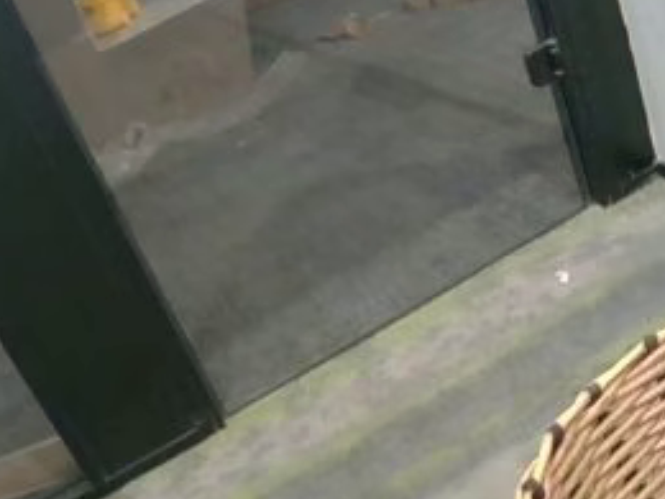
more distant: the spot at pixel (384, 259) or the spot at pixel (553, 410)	The spot at pixel (384, 259).
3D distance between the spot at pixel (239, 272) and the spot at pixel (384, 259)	0.30 m.
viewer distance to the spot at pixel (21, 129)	1.60 m.
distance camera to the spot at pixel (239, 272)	1.88 m.
